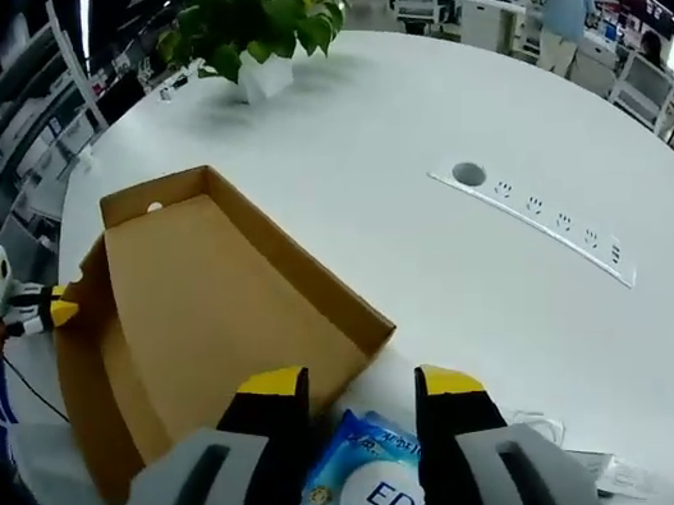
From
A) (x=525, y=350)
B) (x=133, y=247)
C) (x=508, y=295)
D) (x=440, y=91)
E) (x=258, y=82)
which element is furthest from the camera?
(x=258, y=82)

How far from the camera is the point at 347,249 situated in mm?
262

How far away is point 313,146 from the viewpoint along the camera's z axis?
36.1 centimetres

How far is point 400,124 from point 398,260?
0.737 feet

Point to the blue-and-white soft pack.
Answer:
[367, 491]

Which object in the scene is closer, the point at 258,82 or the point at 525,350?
the point at 525,350

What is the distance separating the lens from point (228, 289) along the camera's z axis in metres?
0.22

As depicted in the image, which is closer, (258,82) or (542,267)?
(542,267)

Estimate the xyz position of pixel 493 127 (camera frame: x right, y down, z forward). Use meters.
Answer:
(0.228, -0.189, 0.321)

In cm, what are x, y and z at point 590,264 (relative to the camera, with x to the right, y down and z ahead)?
(26.6, 1.3, 19.1)

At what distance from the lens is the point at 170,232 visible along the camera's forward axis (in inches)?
10.08

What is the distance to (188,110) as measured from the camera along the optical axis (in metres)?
0.60

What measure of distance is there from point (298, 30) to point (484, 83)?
1.206 feet

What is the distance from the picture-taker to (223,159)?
15.68 inches

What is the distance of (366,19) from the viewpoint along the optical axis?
317.0 centimetres

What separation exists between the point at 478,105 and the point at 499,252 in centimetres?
29.1

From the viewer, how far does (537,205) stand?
24.1cm

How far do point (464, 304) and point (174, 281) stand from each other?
254 mm
